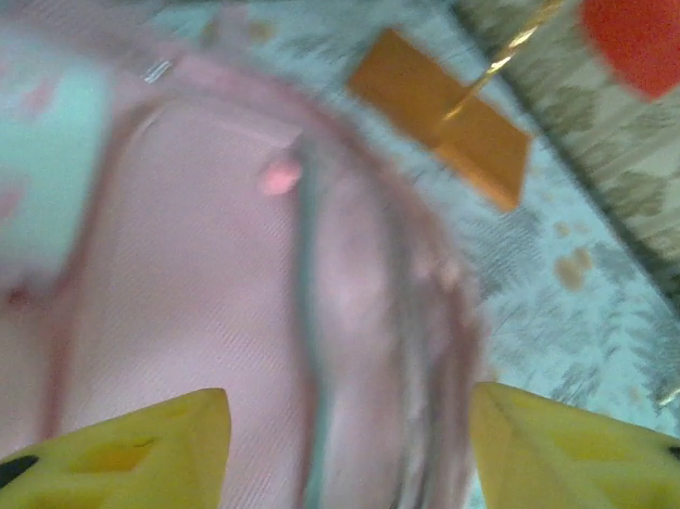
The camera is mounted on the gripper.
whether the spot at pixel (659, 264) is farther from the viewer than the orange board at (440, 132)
yes
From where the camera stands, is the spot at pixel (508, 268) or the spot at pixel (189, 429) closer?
The spot at pixel (189, 429), by the look of it.
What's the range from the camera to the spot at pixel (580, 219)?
Looks like 49.6 cm.
